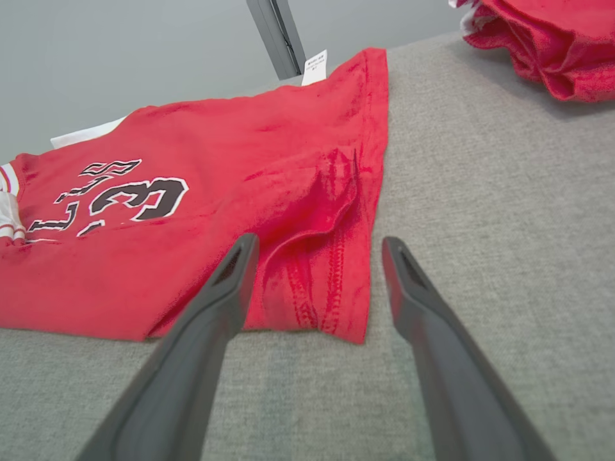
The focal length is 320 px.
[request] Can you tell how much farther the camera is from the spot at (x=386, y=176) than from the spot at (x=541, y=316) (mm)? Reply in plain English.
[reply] I'd say 65 mm.
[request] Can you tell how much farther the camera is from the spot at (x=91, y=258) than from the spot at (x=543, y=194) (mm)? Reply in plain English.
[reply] I'd say 57 mm.
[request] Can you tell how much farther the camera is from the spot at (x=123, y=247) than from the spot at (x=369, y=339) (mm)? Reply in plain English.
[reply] I'd say 68 mm.
